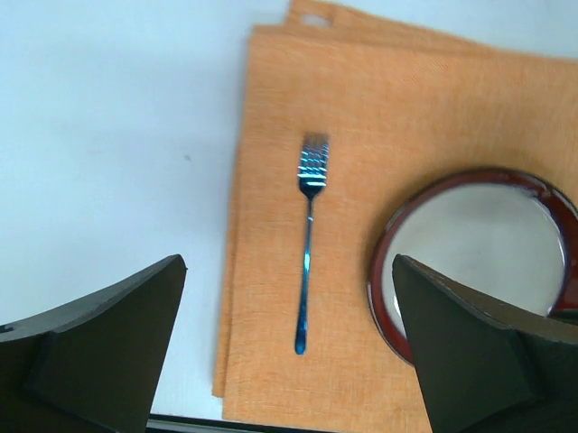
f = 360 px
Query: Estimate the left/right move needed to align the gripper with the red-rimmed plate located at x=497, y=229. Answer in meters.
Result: 0.188 meters right
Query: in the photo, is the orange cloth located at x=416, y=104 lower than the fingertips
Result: No
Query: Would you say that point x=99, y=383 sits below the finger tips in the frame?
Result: Yes
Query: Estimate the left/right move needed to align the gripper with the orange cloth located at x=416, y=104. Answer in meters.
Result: 0.107 meters right
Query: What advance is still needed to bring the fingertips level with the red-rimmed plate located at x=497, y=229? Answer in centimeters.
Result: 11.6 centimeters
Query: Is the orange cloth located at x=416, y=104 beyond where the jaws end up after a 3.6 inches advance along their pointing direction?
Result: Yes
